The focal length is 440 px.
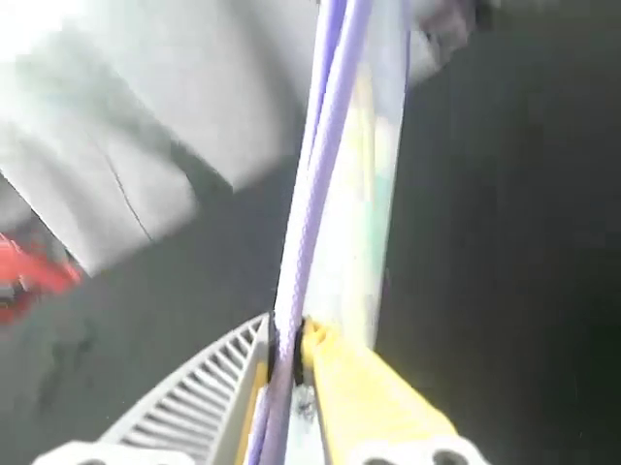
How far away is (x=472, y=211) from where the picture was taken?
0.391 metres

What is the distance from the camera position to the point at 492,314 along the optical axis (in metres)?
0.329

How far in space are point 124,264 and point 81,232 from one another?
72 millimetres

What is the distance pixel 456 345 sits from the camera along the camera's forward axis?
1.075 feet

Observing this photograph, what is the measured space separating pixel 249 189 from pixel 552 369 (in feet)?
1.257

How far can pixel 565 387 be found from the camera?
0.278 meters

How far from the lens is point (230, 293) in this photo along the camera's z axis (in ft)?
1.535

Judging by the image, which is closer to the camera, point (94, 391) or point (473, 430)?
point (473, 430)

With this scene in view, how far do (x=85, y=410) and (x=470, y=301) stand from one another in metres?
0.399

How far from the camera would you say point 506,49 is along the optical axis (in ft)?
1.629

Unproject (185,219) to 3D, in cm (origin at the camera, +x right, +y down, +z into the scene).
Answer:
(-15.2, -1.3, 59.0)

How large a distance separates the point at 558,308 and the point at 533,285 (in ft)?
0.080

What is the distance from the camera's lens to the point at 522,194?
14.90 inches

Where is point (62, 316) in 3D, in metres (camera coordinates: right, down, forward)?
(-0.314, 0.116, 0.586)

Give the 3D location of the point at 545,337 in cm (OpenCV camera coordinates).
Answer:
(16.8, 7.4, 30.2)

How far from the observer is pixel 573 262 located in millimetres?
324

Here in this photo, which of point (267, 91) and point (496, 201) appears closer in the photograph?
point (496, 201)

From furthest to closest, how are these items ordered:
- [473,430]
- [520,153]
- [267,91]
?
[267,91], [520,153], [473,430]

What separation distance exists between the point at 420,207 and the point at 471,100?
0.148m

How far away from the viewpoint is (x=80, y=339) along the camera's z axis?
0.540 metres

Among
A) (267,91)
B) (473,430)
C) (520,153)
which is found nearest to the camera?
(473,430)

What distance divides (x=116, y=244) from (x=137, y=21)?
28.5 cm

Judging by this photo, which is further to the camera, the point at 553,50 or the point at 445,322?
the point at 553,50
